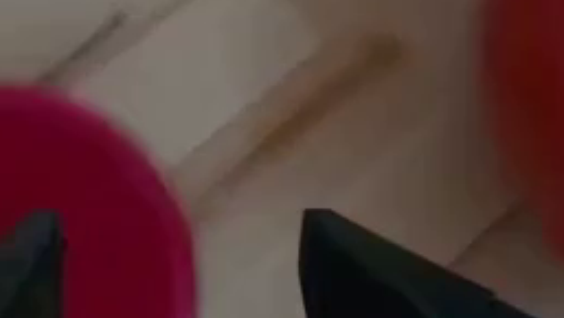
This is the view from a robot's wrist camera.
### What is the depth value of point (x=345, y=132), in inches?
about 10.9 in

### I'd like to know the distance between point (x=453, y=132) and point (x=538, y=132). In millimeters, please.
about 76 mm

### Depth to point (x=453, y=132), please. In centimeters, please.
about 29.2 cm

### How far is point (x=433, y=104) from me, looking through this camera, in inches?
about 11.4 in

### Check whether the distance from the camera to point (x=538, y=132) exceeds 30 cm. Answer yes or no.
no

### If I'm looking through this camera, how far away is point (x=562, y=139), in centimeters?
about 20.2 cm

